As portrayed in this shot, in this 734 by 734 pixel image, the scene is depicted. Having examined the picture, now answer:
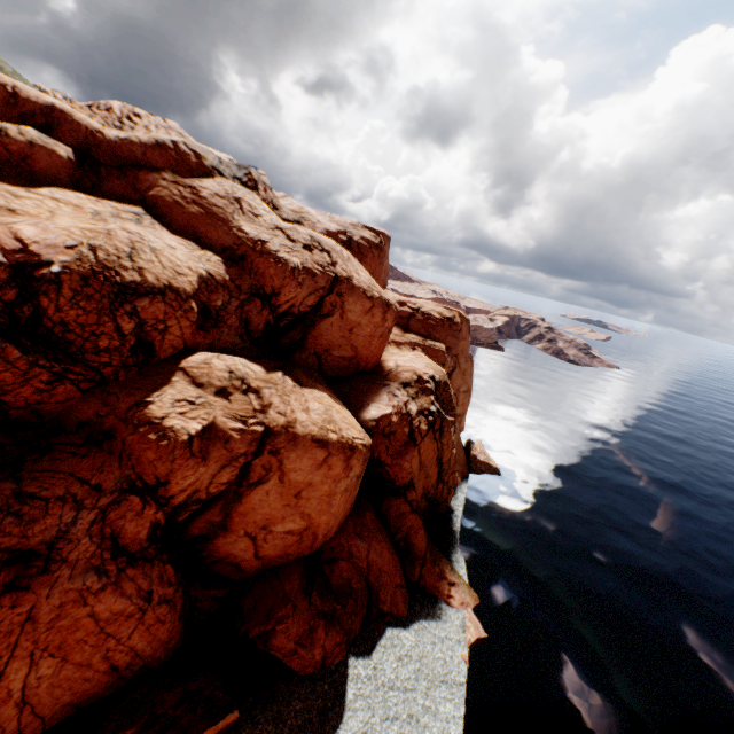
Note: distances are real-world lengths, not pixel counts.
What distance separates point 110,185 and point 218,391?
18541 millimetres

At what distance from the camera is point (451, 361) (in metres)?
54.2

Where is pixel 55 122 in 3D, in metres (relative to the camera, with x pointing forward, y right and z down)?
(25.77, -21.86, -17.19)

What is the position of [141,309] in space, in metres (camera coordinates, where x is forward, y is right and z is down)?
(20.20, -12.41, -3.19)

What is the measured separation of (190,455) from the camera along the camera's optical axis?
774 inches

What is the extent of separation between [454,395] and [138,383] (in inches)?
1768

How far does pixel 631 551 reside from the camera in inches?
1667

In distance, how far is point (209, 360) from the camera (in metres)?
23.6

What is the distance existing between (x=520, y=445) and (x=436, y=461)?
31.9 m

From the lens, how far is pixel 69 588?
54.4 ft

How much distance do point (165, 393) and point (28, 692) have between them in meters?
14.0

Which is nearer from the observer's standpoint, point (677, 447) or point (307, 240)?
point (307, 240)

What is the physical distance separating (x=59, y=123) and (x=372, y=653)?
139ft

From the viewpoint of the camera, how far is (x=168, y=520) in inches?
788

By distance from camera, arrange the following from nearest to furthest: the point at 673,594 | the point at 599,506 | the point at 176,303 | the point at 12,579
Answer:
the point at 12,579 → the point at 176,303 → the point at 673,594 → the point at 599,506

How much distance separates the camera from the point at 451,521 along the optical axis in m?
40.4

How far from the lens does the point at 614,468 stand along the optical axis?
61.2m

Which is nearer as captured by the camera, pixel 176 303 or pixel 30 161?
pixel 176 303

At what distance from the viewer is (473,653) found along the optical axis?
2764 cm

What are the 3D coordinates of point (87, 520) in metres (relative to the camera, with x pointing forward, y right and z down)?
(17.52, -13.33, 7.31)

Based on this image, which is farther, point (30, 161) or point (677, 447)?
point (677, 447)

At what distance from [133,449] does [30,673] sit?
9.92 metres

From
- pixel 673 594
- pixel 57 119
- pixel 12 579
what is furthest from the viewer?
pixel 673 594
